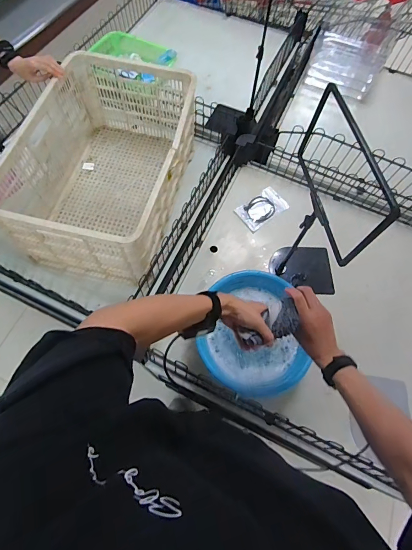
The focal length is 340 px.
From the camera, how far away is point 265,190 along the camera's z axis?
1.193 m

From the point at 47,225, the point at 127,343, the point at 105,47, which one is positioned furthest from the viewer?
the point at 105,47

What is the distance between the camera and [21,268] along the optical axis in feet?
3.388

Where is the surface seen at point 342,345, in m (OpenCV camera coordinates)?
(0.410, 0.199, 1.060)

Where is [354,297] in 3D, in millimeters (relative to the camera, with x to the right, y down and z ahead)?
(458, 60, 1059)

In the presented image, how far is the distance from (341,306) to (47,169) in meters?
1.010

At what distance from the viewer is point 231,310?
63.5cm

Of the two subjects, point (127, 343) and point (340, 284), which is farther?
point (340, 284)

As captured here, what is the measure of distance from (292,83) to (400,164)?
651 millimetres

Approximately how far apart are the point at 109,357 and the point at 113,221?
0.818 metres

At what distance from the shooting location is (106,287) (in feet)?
3.451

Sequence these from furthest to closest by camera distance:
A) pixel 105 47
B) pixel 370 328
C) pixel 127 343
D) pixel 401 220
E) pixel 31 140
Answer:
pixel 105 47 → pixel 401 220 → pixel 370 328 → pixel 31 140 → pixel 127 343

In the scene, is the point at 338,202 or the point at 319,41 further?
the point at 319,41

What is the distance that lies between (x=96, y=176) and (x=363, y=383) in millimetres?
1035

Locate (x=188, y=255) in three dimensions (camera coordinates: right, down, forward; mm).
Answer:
(-57, -70, 1039)

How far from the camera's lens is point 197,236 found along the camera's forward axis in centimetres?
106.8

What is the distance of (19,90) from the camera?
3.825 ft

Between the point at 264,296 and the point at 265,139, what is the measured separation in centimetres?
56.4

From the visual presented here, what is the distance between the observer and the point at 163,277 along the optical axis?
104.3 centimetres

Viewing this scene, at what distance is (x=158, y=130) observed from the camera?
1228 mm

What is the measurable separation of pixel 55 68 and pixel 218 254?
0.751m

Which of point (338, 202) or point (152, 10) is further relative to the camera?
point (152, 10)

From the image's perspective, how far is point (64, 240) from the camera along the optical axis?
2.791ft
